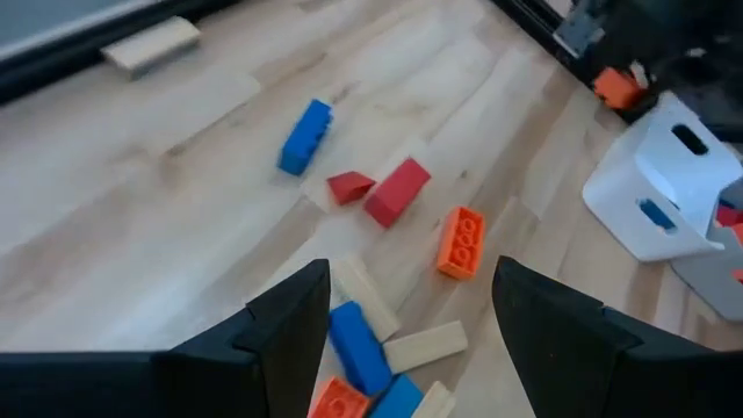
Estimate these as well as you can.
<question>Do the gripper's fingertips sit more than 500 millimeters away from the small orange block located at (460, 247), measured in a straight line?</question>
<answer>no</answer>
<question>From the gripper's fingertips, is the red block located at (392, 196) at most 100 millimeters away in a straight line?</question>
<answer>no</answer>
